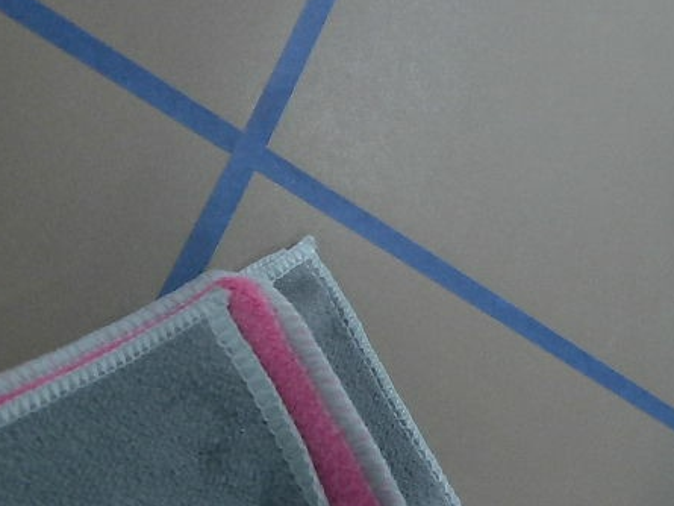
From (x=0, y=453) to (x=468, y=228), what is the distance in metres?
0.191

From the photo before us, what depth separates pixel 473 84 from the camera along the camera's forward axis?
31.2cm

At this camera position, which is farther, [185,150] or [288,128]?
[288,128]

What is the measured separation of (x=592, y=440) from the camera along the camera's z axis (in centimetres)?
31.3

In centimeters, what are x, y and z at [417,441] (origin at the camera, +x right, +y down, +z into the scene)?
(3.0, 7.0, 26.1)

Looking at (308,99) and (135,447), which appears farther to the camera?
(308,99)

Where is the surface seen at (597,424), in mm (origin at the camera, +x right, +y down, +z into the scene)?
(119, 78, 316)

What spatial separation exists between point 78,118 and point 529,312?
0.649 feet

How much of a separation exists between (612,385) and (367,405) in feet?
0.457

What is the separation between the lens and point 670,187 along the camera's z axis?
36.7 cm

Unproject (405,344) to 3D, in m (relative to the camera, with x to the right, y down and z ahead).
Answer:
(0.027, 0.036, 0.274)

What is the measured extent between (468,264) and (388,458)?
0.089 m

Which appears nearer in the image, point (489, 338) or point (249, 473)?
point (249, 473)

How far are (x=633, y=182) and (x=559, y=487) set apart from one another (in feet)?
0.517

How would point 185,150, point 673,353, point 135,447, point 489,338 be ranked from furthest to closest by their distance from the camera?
point 673,353 → point 489,338 → point 185,150 → point 135,447

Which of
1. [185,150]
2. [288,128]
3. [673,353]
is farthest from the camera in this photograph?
[673,353]

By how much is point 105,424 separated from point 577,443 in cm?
20.5

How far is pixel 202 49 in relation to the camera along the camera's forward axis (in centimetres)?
25.3

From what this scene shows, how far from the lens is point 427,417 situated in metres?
0.274

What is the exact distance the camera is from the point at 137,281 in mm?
229

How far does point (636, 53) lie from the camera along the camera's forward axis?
37.1 cm

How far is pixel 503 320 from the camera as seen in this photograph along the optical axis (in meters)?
0.299

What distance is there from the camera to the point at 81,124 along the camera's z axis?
22.9cm
